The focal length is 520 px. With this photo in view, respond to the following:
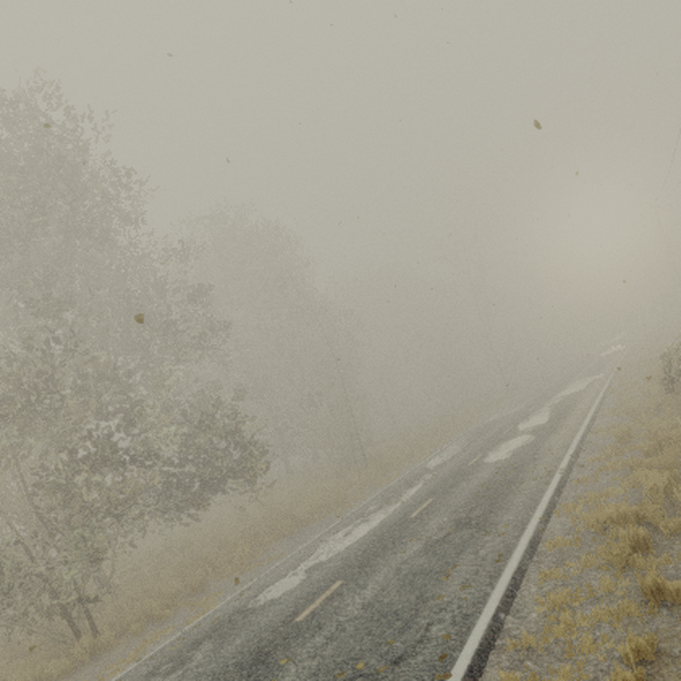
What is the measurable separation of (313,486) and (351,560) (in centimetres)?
1352

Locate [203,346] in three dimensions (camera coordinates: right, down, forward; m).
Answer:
(-5.32, 0.39, 21.29)

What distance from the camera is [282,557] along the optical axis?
15.1 meters

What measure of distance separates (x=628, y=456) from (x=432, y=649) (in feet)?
28.8

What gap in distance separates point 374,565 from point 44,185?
13.3 m

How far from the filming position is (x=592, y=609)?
604 cm

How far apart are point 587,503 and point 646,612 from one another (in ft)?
15.3

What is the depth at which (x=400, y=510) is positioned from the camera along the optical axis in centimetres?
1439

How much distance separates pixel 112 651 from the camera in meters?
12.1

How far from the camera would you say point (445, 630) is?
684 cm

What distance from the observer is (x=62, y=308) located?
15.6 meters

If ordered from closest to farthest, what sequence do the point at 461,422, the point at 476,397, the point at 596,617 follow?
the point at 596,617 → the point at 461,422 → the point at 476,397

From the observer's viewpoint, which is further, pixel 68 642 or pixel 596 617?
pixel 68 642

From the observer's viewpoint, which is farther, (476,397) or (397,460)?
(476,397)

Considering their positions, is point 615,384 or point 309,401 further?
point 309,401

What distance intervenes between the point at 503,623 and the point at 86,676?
919cm

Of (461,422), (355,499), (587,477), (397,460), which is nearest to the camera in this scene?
(587,477)

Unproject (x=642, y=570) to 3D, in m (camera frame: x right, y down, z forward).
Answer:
(4.36, 3.33, 6.79)

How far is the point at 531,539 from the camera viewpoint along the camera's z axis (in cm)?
909

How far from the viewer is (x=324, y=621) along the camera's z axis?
333 inches
